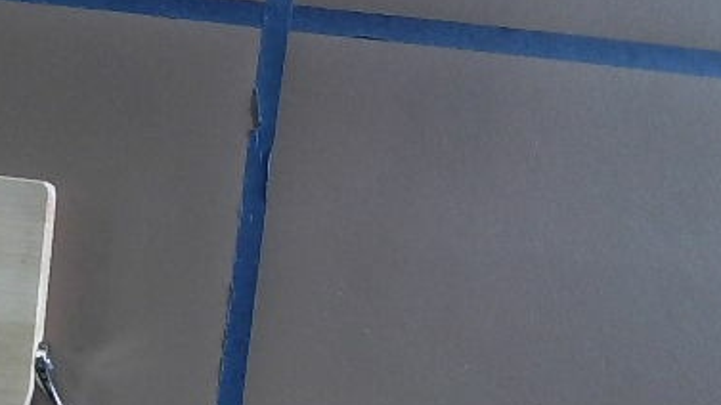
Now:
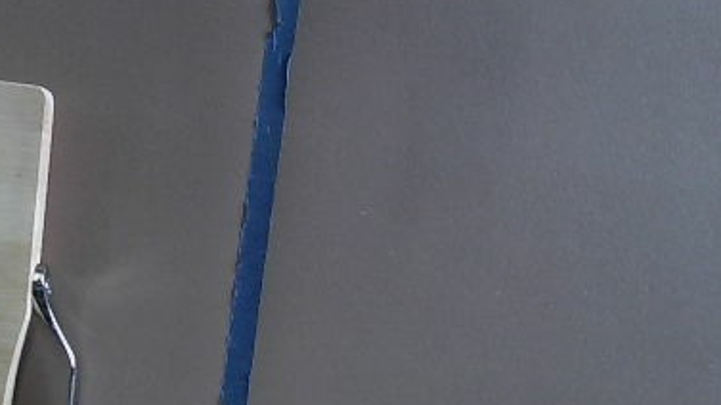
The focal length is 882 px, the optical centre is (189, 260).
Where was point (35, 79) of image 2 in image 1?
[39, 174]
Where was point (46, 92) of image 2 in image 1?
[49, 186]
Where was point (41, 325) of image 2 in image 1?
[42, 398]
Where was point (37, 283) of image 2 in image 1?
[39, 359]
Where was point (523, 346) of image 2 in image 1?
out of view
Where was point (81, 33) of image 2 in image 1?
[81, 132]
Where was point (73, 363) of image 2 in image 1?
out of view
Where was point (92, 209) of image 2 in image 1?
[91, 290]
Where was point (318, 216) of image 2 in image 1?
[298, 297]
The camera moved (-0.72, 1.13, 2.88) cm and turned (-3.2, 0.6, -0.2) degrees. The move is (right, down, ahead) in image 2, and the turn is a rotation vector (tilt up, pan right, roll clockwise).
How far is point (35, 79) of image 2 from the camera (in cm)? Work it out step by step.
Match in image 1: (39, 174)
Lens distortion: small
Corrected for the turn = (39, 174) rotated by (3.2, -0.6, 0.2) degrees = (29, 123)
Disparity in y = 123 − 79 = 44 px
Pixels from centre = 123 − 260 = -137 px
Depth = (focal length × move down − pixels from centre × move ahead) / disparity = (882 × 1.13 − (-137) × 2.88) / 44 = (996.66 − (-394.56)) / 44 = 1391.22 / 44 = 31.6 cm
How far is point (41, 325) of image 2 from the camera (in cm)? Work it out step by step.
Match in image 1: (42, 398)
Lens distortion: small
Corrected for the turn = (42, 398) rotated by (3.2, -0.6, 0.2) degrees = (33, 348)
Disparity in y = 348 − 325 = 23 px
Pixels from centre = 348 − 260 = 88 px
Depth = (focal length × move down − pixels from centre × move ahead) / disparity = (882 × 1.13 − 88 × 2.88) / 23 = (996.66 − 253.44) / 23 = 743.22 / 23 = 32.3 cm
